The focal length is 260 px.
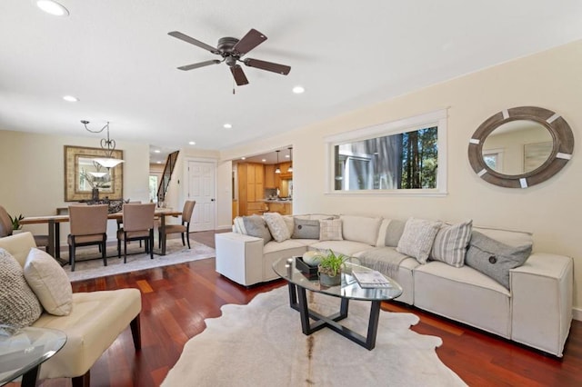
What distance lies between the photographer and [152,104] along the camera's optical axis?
3.84 metres

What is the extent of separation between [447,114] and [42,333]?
3.92 m

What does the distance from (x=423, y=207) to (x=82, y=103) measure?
16.1 ft

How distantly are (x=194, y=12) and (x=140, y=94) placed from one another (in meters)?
2.00

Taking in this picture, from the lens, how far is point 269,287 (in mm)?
3234

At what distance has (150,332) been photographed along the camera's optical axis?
2.21 meters

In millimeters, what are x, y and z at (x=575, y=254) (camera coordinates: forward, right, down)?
(2357, 2528, 546)

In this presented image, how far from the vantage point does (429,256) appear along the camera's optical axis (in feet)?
9.14

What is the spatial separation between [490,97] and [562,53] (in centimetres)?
59

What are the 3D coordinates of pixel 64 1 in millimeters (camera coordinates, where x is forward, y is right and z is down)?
(1786, -1530, -1297)

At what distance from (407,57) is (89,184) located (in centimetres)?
701

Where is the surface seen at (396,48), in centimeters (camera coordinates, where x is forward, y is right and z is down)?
(242, 97, -132)

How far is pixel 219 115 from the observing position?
14.8 feet

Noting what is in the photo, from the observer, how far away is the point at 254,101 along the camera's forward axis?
383 cm

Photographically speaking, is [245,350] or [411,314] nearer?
[245,350]

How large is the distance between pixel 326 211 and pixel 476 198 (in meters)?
2.31

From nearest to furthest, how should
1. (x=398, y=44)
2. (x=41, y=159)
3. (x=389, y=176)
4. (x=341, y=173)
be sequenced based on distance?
(x=398, y=44) < (x=389, y=176) < (x=341, y=173) < (x=41, y=159)

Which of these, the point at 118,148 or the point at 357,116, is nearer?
the point at 357,116

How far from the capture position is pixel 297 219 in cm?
412

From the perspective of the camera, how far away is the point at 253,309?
2.59 m

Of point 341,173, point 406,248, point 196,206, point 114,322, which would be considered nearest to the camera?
point 114,322

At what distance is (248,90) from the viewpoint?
343 cm

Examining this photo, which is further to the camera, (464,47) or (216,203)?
(216,203)
